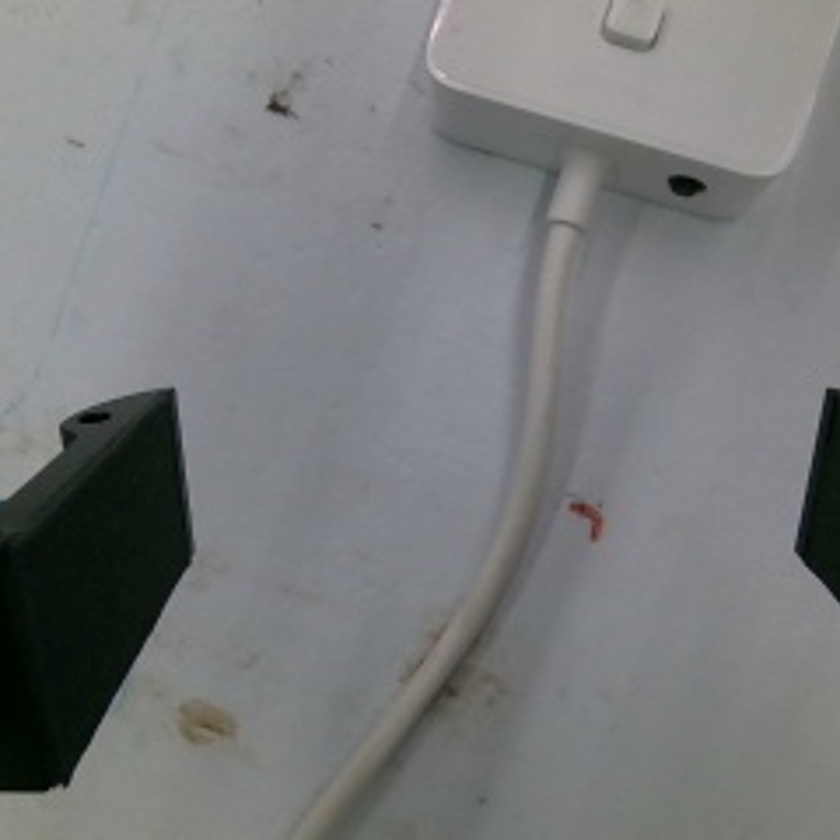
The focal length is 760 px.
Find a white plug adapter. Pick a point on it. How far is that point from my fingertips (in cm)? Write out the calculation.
Where the fingertips would meet: at (492, 470), depth ≈ 11.4 cm
White plug adapter: at (656, 82), depth ≈ 16.7 cm
Forward = object depth - fingertip depth = 16.7 - 11.4 = 5.3 cm
Right of the fingertips ≈ 4.1 cm
Down from the fingertips ≈ -8.2 cm
Total distance = sqrt(forward^2 + right^2 + down^2) = sqrt(5.3^2 + 4.1^2 + (-8.2)^2) = 10.6 cm
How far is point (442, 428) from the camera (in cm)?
19.6
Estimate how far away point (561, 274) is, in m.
0.18
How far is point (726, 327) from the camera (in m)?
0.19
